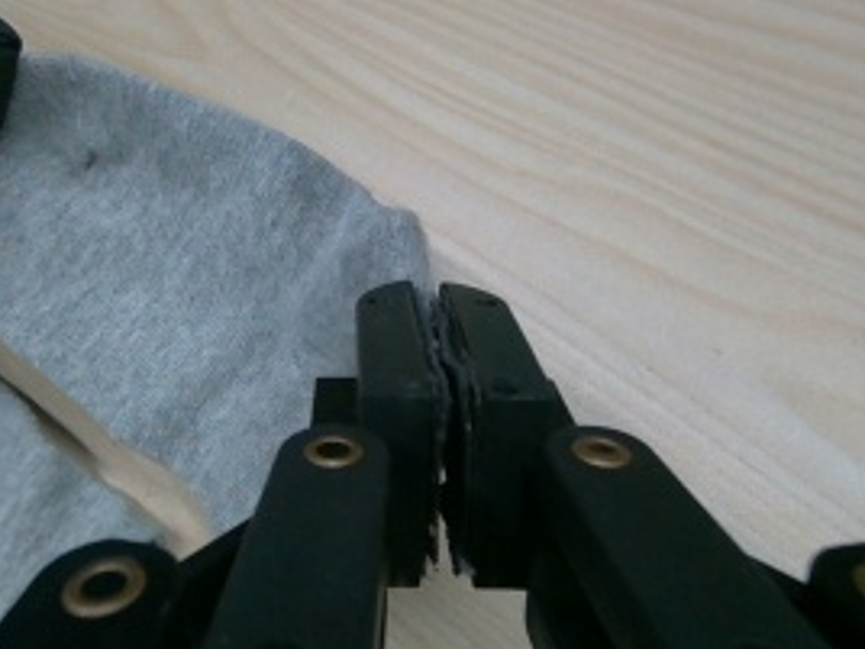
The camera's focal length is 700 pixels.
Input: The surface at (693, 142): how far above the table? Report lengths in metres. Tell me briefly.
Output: It's 0.000 metres up.
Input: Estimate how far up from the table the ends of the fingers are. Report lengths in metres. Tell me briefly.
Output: I'd estimate 0.056 metres.
